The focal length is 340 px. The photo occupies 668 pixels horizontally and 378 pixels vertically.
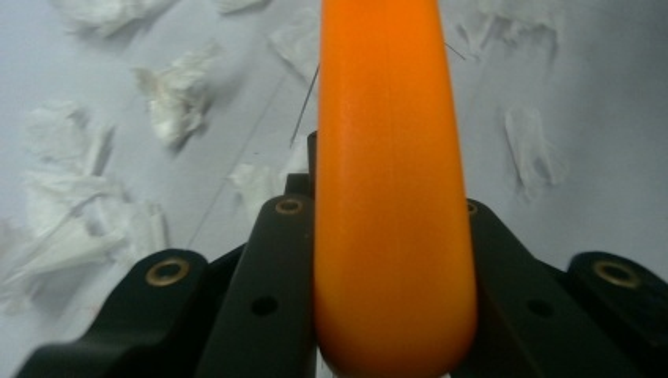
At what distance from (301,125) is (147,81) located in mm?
79

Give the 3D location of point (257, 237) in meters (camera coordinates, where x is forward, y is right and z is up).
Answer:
(0.075, -0.016, -0.011)

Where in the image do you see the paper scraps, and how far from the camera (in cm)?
[177,95], 16.3 cm

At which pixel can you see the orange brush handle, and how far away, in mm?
[389, 196], 61 mm

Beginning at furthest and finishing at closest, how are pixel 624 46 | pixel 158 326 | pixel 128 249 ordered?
pixel 624 46
pixel 128 249
pixel 158 326

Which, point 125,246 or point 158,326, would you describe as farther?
point 125,246

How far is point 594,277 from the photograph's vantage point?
6.4 centimetres

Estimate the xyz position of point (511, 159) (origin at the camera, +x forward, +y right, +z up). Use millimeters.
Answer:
(158, 83, 13)

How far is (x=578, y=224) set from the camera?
0.150 metres

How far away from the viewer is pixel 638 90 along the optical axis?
16.6 cm

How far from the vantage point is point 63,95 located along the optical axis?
0.569 ft

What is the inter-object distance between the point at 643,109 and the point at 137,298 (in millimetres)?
219

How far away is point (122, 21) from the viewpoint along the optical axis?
17.6cm

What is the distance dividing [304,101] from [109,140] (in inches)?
3.83

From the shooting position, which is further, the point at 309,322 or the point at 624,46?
the point at 624,46

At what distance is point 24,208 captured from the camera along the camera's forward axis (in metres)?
0.156

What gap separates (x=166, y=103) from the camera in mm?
164

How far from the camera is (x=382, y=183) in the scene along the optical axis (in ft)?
0.203

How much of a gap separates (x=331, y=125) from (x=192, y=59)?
139 mm
